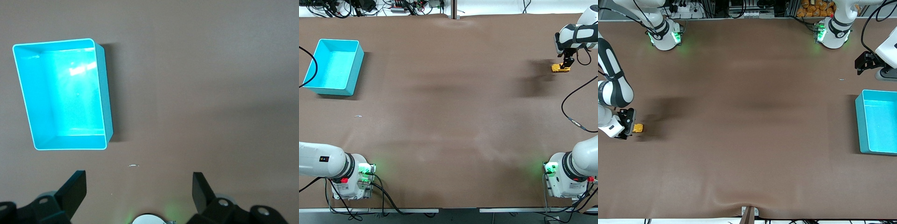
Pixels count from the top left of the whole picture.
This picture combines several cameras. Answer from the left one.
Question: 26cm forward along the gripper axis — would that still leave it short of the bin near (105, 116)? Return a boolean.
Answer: true

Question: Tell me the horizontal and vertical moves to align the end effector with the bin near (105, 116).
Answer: left 13.0cm; up 1.9cm

